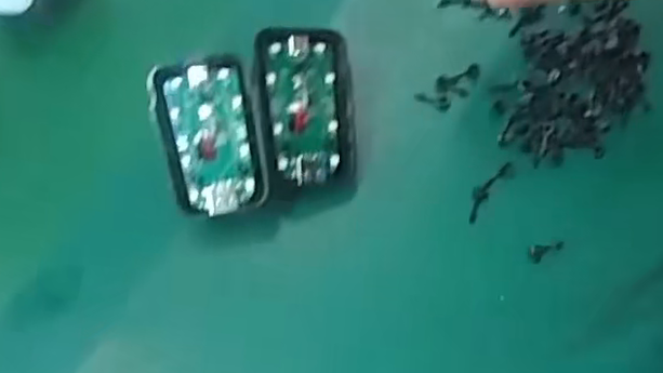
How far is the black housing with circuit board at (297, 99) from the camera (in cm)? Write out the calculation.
Opposite edges: (296, 27), (312, 187)
Physical size ≈ 7.3 cm
Size in pixels = √((312 − 296)² + (187 − 27)²) = 161 px
Focal length ≈ 710 px
Depth = focal length × physical size ÷ size in pixels = 710 × 7.3 ÷ 161 = 32.2 cm
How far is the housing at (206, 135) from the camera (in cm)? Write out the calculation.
Opposite edges: (191, 60), (223, 216)
Physical size ≈ 7.1 cm
Size in pixels = √((223 − 191)² + (216 − 60)²) = 159 px
Depth = focal length × physical size ÷ size in pixels = 710 × 7.1 ÷ 159 = 31.7 cm
